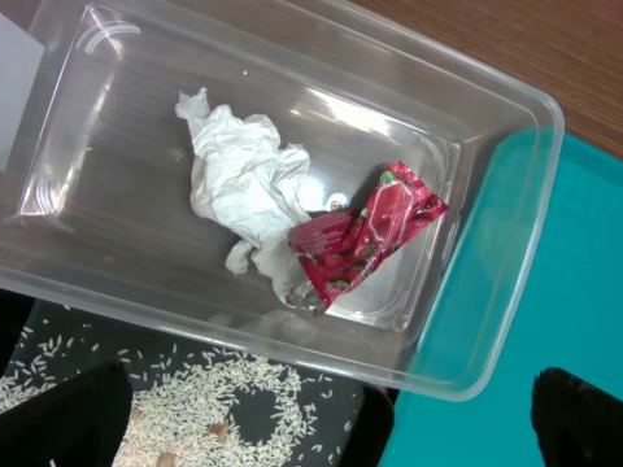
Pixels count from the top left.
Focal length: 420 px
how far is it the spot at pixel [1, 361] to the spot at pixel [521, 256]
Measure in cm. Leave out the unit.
33.9
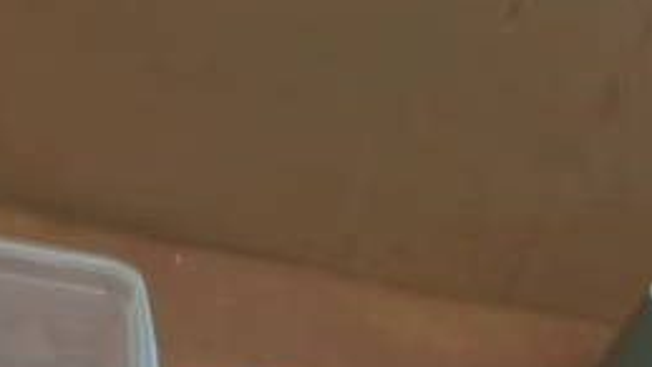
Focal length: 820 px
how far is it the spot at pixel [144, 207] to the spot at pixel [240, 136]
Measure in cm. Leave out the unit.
9.7
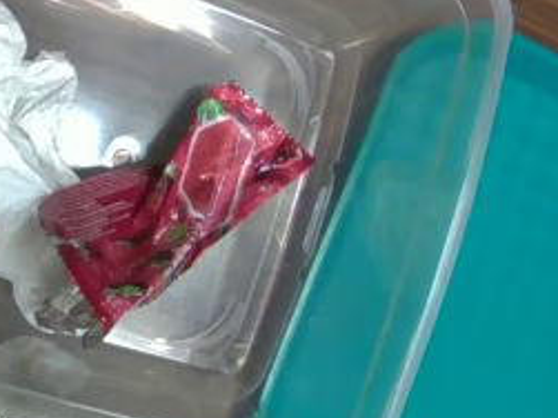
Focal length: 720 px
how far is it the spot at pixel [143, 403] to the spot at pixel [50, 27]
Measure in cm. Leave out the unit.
16.9
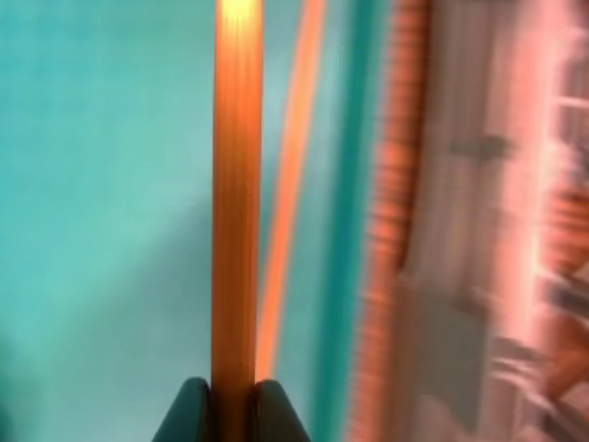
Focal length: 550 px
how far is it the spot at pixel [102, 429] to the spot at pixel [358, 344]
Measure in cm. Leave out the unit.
12.5
